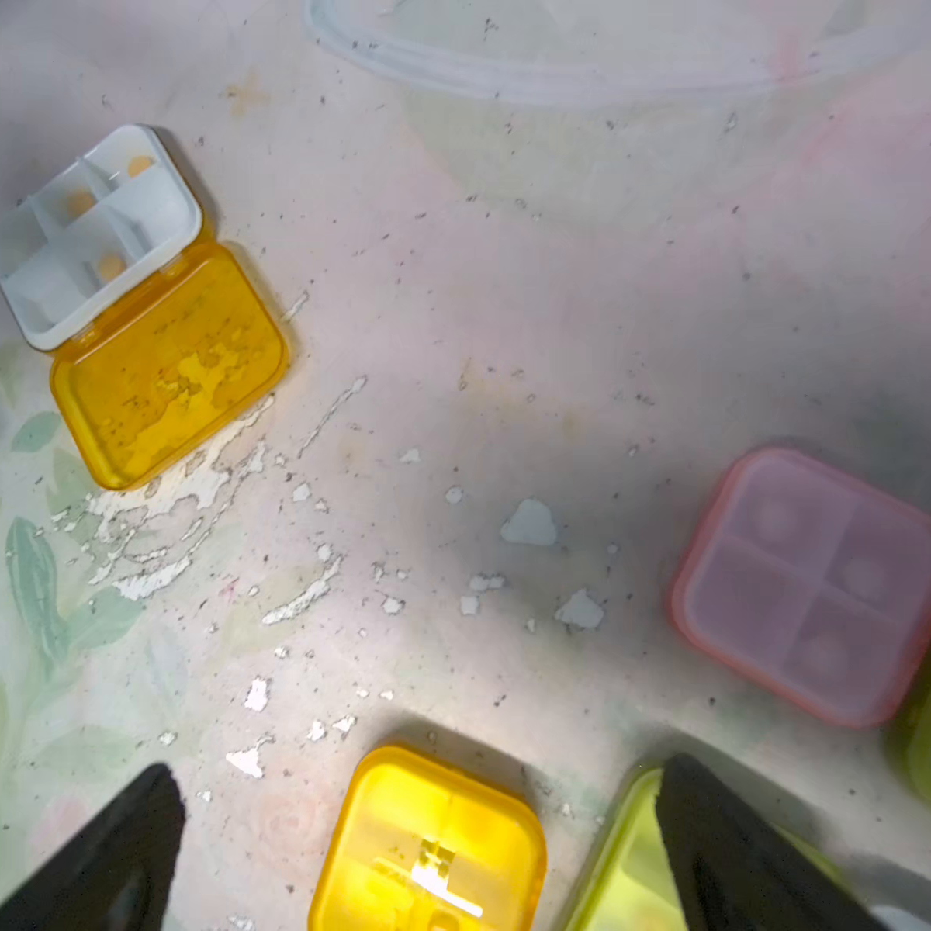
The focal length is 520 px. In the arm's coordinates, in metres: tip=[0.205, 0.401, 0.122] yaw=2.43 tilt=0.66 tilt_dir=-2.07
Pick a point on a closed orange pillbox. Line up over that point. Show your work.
Closed orange pillbox: at (428, 838)
Going straight down, the gripper lands at: (454, 674)
Gap right in the image ≈ -0.009 m
Gap up in the image ≈ -0.048 m
Image right, in the arm's axes = (cos(yaw), sin(yaw)) = (cos(2.43), sin(2.43)) = (-0.757, 0.653)
Image up, in the arm's axes = (-sin(yaw), cos(yaw)) = (-0.653, -0.757)
Move = gap right · image right + gap up · image up = -0.009 · (-0.757, 0.653) + (-0.048) · (-0.653, -0.757) = (0.038, 0.030) m
Target = tip + move = (0.205, 0.401) + (0.038, 0.030) = (0.243, 0.431) m
Distance to move = √(0.038² + 0.030²) = 0.048 m
Lined up already (within 0.02 m)? 0.048 ≥ 0.02, so no
